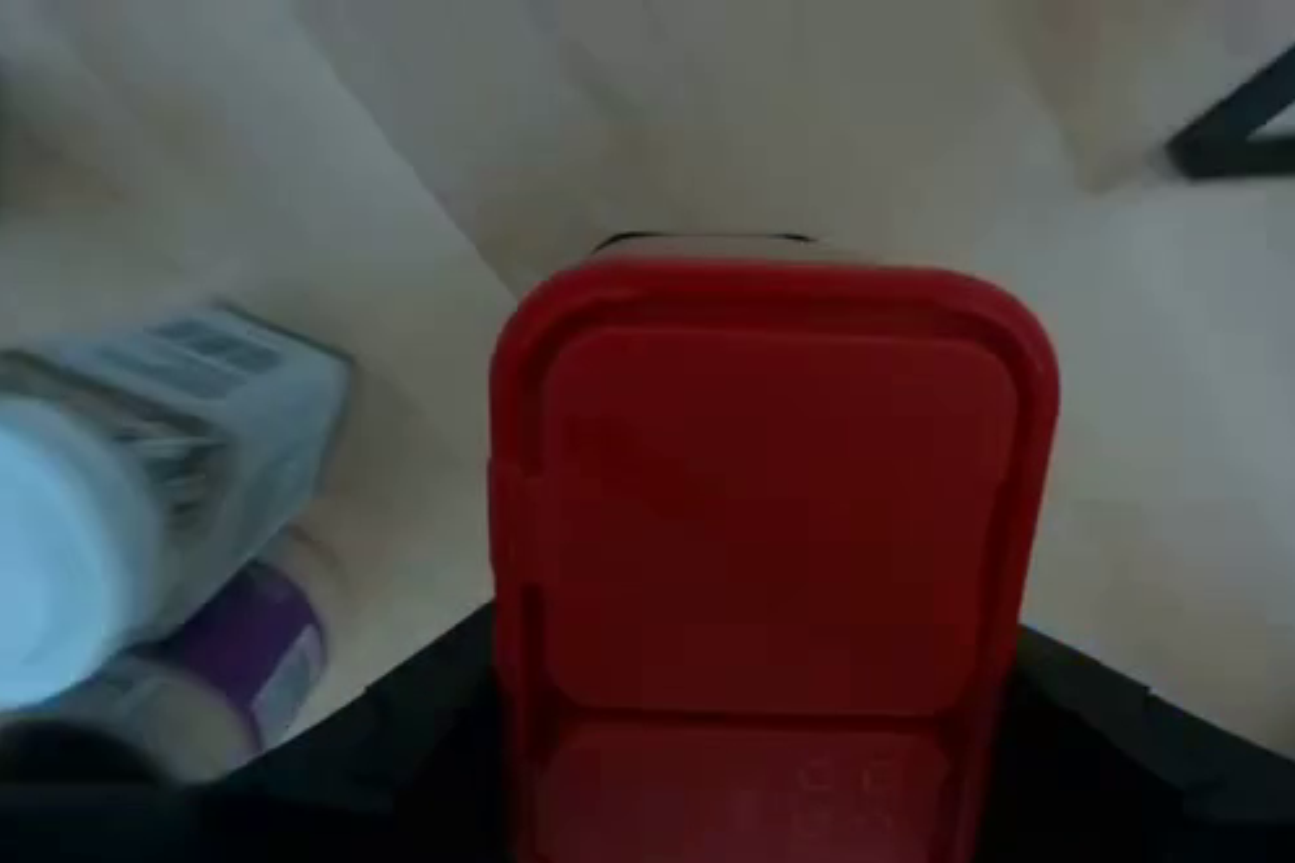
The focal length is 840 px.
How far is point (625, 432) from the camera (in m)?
0.07
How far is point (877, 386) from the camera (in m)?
0.07
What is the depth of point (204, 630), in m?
0.18
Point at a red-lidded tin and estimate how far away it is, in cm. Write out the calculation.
Position in the image: (773, 573)
Endpoints: (498, 585), (1021, 597)
Size in pixels = √((1021 − 498)² + (597 − 585)²) = 523 px
Actual size ≈ 4.7 cm
Distance = focal length × actual size ÷ size in pixels = 840 × 4.7 ÷ 523 = 7.5 cm
